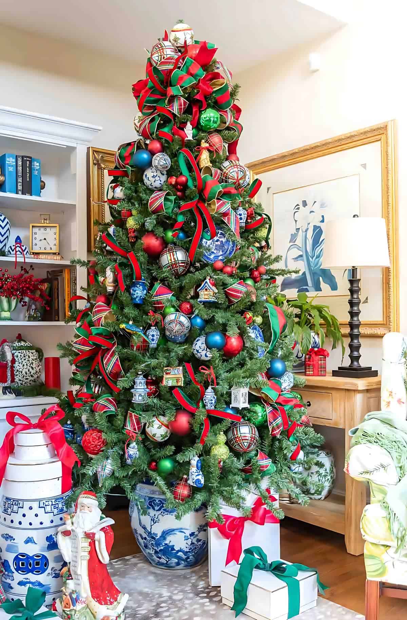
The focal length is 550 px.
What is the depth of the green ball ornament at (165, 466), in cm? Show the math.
Edges: (165, 457), (165, 475)
Real span ≈ 6.4 cm
Span in pixels = 475 - 457 = 18 px
Distance = focal length * real span / span in pixels = 550 * 6.4 / 18 = 195.6 cm
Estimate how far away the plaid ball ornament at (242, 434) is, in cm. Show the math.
Edges: (242, 420), (242, 452)
Real span ≈ 11.9 cm
Span in pixels = 452 - 420 = 32 px
Distance = focal length * real span / span in pixels = 550 * 11.9 / 32 = 204.5 cm
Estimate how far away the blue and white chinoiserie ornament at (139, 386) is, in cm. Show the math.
Edges: (139, 372), (143, 403)
Real span ≈ 11.5 cm
Span in pixels = sqrt((143 - 139)^2 + (403 - 372)^2) = 31 px
Distance = focal length * real span / span in pixels = 550 * 11.5 / 31 = 204.0 cm
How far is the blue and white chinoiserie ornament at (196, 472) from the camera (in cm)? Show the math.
Edges: (196, 456), (196, 487)
Real span ≈ 11.0 cm
Span in pixels = 487 - 456 = 31 px
Distance = focal length * real span / span in pixels = 550 * 11.0 / 31 = 195.2 cm
